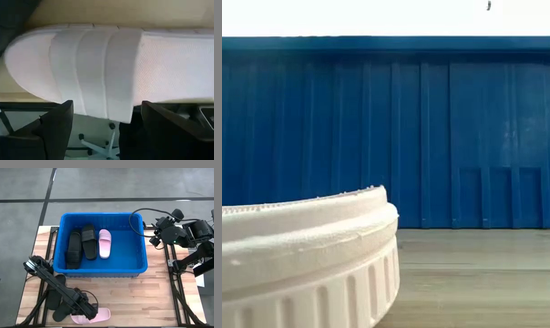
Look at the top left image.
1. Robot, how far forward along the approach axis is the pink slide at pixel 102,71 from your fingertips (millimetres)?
22
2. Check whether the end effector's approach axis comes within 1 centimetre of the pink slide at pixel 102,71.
no
